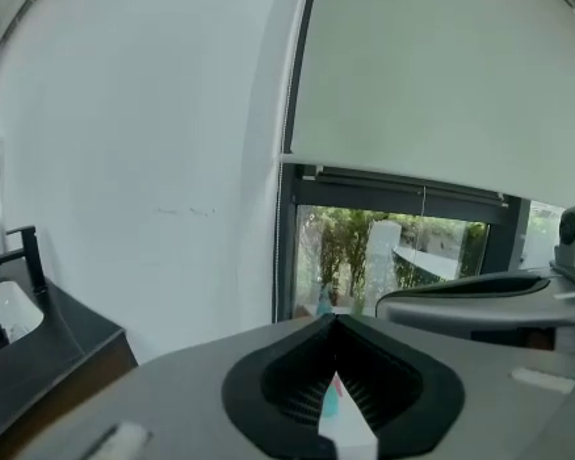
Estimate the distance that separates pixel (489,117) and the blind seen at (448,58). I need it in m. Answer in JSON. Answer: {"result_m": 0.196}
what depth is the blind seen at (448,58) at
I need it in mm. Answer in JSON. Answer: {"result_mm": 302}
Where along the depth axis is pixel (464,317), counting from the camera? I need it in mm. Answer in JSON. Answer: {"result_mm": 56}
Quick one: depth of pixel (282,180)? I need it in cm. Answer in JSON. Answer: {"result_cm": 47.9}
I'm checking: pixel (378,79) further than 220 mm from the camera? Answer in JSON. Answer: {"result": true}
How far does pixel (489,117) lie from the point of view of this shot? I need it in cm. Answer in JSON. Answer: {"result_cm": 30.6}
